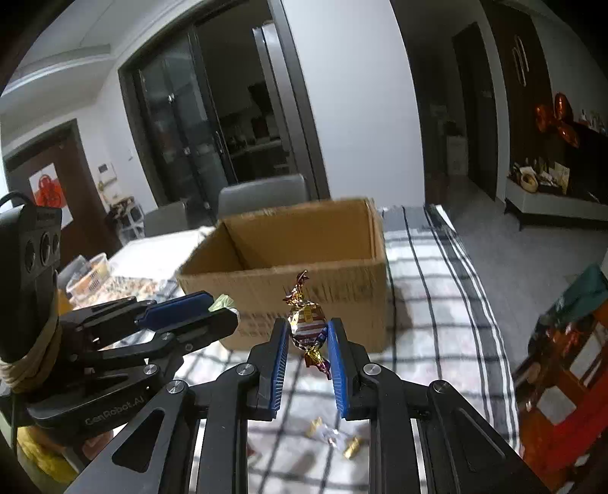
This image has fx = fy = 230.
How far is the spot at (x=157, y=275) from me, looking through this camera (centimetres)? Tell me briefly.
The spot at (x=157, y=275) has a depth from the camera of 61.1 cm.
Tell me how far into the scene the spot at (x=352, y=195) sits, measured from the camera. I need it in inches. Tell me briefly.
Relative to the camera, the spot at (x=352, y=195) sits at a depth of 55.5 in.
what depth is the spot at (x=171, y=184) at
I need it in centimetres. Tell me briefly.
The spot at (x=171, y=184) sits 180.7 cm from the camera.
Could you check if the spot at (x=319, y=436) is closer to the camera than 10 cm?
no
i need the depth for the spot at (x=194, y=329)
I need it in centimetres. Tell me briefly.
In this image, the depth of the spot at (x=194, y=329) is roughly 12.0 cm.
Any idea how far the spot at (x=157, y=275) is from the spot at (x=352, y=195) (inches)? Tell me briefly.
The 3D distance between the spot at (x=157, y=275) and the spot at (x=352, y=195) comes to 46.4 in.
